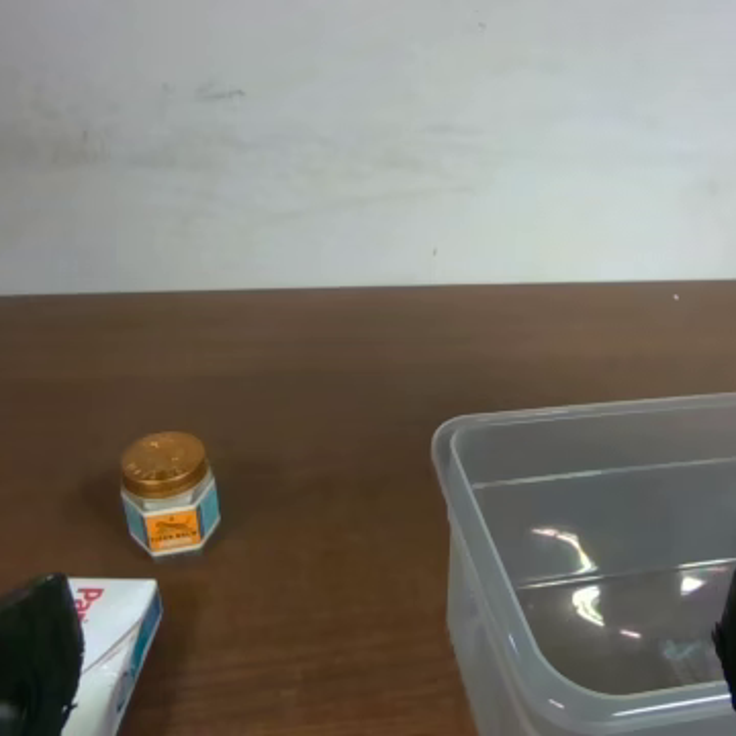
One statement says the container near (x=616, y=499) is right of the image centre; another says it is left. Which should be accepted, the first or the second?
The first
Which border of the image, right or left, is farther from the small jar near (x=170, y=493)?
Right
